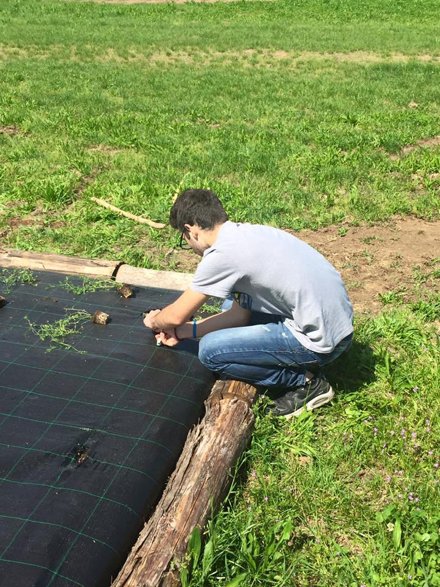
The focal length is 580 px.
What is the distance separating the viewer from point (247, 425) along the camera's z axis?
3137mm

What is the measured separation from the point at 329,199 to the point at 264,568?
4520 mm

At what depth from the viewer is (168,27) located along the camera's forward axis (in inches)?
709

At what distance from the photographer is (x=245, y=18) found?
796 inches

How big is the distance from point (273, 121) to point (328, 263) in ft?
20.8

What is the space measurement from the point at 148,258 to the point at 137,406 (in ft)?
7.77

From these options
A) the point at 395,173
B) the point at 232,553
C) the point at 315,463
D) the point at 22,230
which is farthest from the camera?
the point at 395,173

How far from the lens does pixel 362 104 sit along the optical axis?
32.8ft

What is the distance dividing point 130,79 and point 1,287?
8682 millimetres

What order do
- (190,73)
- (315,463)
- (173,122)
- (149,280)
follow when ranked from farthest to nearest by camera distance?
(190,73) → (173,122) → (149,280) → (315,463)

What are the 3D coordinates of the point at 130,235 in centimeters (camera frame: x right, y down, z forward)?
(-89, -58, 573)

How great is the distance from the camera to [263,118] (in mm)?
9258

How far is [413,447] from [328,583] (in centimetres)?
94

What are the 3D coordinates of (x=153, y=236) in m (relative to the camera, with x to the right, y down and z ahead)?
(-0.66, -0.56, 5.69)

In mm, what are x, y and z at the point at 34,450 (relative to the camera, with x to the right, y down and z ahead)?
(-905, 767, 2818)

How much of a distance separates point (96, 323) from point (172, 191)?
2.96m

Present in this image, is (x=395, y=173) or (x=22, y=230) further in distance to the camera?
(x=395, y=173)

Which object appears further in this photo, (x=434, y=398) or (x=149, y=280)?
(x=149, y=280)

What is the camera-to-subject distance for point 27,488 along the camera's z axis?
2607 mm

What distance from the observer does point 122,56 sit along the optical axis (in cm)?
1415

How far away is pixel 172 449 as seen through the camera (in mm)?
2967

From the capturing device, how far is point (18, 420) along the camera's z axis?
118 inches

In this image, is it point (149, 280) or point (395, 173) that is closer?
point (149, 280)
